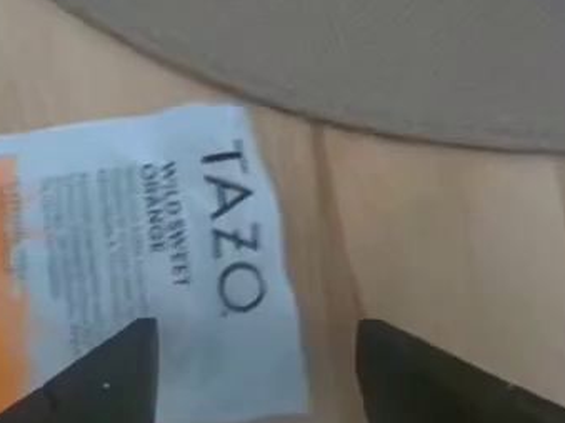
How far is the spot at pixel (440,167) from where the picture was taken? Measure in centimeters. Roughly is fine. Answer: ~12 centimeters.
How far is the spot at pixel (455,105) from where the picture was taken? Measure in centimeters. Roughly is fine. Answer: ~12 centimeters.
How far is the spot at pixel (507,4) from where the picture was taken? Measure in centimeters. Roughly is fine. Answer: ~12 centimeters.
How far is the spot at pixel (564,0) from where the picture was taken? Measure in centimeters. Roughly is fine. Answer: ~12 centimeters.
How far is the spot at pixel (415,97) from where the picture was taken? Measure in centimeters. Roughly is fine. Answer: ~12 centimeters.
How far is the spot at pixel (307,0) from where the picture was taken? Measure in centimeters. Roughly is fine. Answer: ~12 centimeters.
